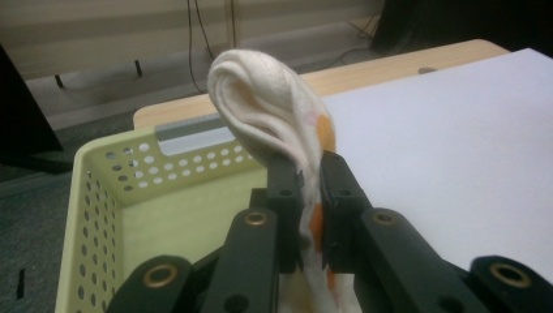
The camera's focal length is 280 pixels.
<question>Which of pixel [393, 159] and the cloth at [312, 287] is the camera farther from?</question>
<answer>pixel [393, 159]</answer>
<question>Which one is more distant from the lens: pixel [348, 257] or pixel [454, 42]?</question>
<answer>pixel [454, 42]</answer>
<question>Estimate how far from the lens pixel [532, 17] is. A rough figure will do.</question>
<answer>approximately 0.94 meters</answer>
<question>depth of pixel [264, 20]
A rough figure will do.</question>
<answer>approximately 1.45 meters</answer>
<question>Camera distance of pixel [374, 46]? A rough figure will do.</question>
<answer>approximately 1.66 meters</answer>
